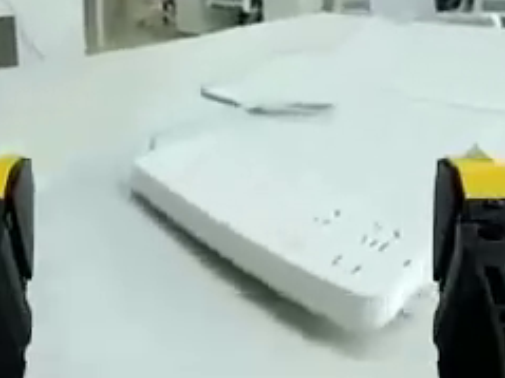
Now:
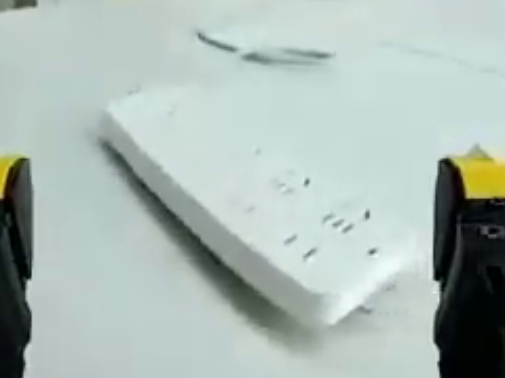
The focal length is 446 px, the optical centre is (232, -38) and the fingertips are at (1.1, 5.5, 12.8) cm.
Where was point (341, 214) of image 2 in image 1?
[374, 235]
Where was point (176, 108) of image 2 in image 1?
[201, 159]
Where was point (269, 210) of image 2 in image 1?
[313, 239]
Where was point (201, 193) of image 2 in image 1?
[248, 230]
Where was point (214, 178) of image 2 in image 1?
[256, 217]
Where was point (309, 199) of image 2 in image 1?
[345, 226]
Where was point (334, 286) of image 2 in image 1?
[381, 292]
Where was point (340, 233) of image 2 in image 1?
[377, 251]
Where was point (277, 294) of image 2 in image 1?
[326, 307]
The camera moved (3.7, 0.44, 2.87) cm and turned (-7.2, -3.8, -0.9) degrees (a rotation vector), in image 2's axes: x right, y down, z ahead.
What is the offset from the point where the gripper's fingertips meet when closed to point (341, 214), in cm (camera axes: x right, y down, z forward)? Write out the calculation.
In image 1: (374, 235)
Lens distortion: too large to triangulate
Depth by eye ≈ 18.2 cm
Right of the camera ≈ 5.1 cm
Down from the camera ≈ 11.9 cm
From the fingertips = (right, down, depth) - fingertips = (5.1, 11.9, 18.2) - (1.1, 5.5, 12.8) = (4.0, 6.4, 5.4) cm
Between the fingers? no
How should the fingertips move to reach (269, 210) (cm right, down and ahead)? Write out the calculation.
In image 1: (313, 239)
Lens distortion: too large to triangulate
Depth by eye ≈ 18.8 cm
Right of the camera ≈ 1.7 cm
Down from the camera ≈ 11.8 cm
From the fingertips = (right, down, depth) - fingertips = (1.7, 11.8, 18.8) - (1.1, 5.5, 12.8) = (0.6, 6.3, 6.0) cm
Between the fingers? no
